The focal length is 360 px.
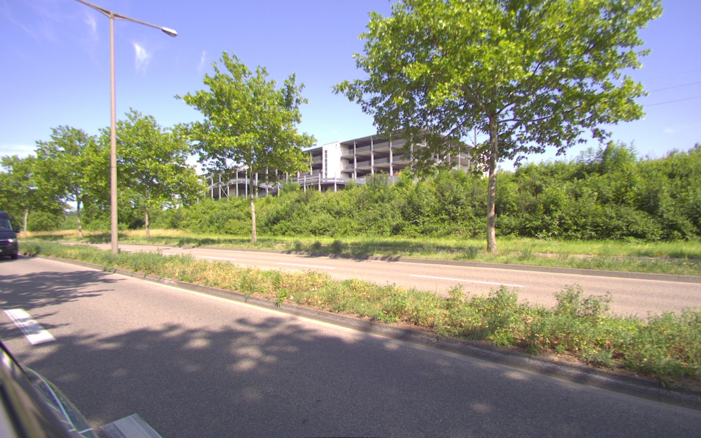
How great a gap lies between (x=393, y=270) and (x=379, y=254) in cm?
410

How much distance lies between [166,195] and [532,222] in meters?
30.2

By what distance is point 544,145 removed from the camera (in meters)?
14.0

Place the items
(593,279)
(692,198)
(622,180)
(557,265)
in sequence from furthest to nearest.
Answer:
(622,180)
(692,198)
(557,265)
(593,279)

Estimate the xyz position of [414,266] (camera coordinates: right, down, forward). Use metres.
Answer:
(2.41, 1.65, 12.62)

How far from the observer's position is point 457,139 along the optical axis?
51.5ft

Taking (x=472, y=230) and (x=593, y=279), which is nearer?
(x=593, y=279)

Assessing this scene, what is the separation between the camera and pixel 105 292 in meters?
8.49

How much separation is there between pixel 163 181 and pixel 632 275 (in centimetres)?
3377

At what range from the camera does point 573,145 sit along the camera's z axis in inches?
559

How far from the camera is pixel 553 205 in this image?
21928mm

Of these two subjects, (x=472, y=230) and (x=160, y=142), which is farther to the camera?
(x=160, y=142)

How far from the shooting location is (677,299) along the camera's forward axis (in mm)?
6722

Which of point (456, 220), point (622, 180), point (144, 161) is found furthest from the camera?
point (144, 161)

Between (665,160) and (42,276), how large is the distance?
34172 mm

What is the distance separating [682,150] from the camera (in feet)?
79.0

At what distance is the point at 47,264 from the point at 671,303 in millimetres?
21642

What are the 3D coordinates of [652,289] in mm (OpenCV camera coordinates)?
(6500, 1470, 7698)

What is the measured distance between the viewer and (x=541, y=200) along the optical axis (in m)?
25.6

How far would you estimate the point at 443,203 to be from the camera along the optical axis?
29955mm

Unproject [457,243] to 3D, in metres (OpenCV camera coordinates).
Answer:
(6.71, 1.48, 21.79)

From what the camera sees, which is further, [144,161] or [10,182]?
[10,182]

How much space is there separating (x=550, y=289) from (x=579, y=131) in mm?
8812
